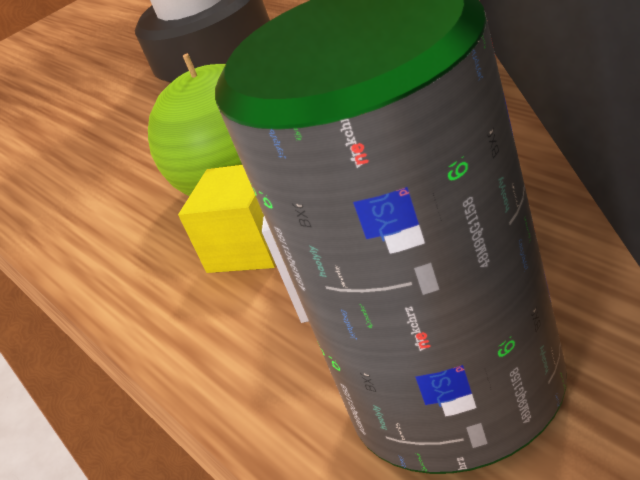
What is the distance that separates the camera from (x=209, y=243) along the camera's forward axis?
36.9 centimetres

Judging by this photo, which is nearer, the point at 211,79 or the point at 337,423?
the point at 337,423

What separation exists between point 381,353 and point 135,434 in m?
0.753

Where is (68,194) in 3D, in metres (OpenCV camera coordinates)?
(-0.130, -0.023, 0.480)

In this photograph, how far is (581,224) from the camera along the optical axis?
0.330 m

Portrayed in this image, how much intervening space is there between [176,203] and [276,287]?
10.0 centimetres

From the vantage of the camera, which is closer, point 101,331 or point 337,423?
point 337,423

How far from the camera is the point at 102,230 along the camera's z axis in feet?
1.436

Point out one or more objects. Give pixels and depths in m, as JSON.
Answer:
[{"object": "can", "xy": [402, 222], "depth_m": 0.207}]

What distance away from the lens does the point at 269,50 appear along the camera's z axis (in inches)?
8.74

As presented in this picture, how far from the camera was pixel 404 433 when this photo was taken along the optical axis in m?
0.250

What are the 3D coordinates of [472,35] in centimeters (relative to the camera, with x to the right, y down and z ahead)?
(3.3, -4.4, 20.1)

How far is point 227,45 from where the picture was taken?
53.4 cm

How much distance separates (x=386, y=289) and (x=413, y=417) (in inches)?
1.75

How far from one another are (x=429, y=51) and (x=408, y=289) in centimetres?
5.6

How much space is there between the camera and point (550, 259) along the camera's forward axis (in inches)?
12.61

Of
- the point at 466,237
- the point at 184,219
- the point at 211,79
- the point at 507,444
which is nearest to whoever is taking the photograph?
the point at 466,237

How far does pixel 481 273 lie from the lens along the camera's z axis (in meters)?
0.221
